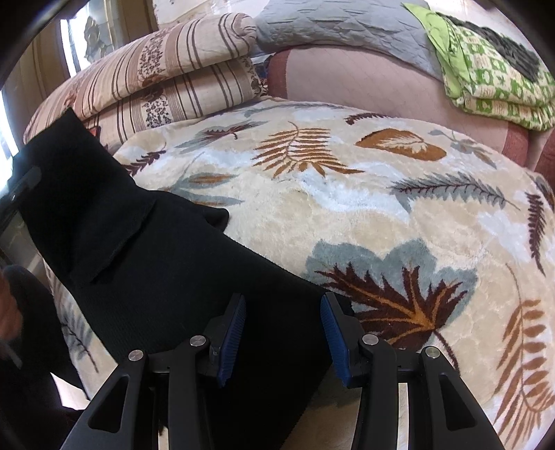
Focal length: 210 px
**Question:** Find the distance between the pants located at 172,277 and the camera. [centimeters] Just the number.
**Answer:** 11.7

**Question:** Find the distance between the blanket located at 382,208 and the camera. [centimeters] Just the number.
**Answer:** 17.7

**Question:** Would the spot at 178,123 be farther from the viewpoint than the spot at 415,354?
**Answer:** Yes

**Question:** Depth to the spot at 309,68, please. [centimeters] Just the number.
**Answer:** 47.3

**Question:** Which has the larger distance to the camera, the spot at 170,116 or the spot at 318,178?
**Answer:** spot at 170,116

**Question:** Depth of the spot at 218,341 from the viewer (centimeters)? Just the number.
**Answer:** 7.3

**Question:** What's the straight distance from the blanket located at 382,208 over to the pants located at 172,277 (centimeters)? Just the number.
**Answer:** 17.6

